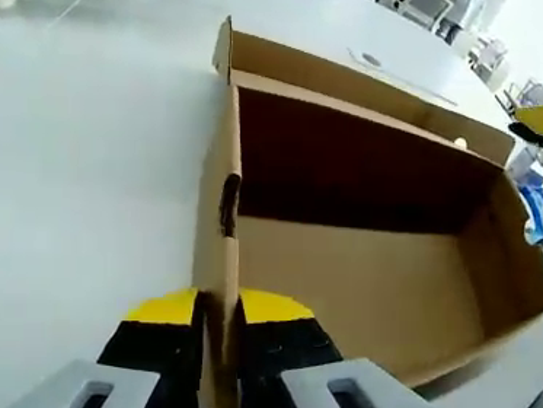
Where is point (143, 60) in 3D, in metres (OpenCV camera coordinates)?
(-0.132, -0.149, 0.276)

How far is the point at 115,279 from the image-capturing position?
16.3 cm

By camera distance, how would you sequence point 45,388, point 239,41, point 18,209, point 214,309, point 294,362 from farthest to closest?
point 239,41 → point 18,209 → point 214,309 → point 294,362 → point 45,388

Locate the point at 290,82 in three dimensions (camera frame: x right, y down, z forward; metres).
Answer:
(0.022, -0.124, 0.301)

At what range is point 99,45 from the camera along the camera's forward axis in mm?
266

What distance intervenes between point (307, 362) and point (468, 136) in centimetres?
32.2

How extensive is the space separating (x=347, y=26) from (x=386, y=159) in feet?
1.64

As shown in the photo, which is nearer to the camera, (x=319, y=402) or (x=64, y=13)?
(x=319, y=402)

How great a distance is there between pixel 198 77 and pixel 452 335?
1.127 feet

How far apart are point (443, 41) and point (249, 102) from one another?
4.129ft

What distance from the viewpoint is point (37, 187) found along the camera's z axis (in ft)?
0.55

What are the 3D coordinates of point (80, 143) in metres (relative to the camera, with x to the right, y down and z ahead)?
(-0.145, -0.043, 0.199)

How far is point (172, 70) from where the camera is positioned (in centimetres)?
28.3

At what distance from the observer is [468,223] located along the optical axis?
277 mm

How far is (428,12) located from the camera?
241.2cm

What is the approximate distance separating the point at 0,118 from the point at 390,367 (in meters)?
0.36

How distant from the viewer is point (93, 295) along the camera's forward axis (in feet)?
0.50

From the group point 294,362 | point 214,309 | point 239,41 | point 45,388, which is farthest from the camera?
point 239,41

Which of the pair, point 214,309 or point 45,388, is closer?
point 45,388

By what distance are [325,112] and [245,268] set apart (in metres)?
0.10

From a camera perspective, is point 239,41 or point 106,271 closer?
point 106,271

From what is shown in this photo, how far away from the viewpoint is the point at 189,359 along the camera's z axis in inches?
2.94

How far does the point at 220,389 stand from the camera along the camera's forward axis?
91 mm
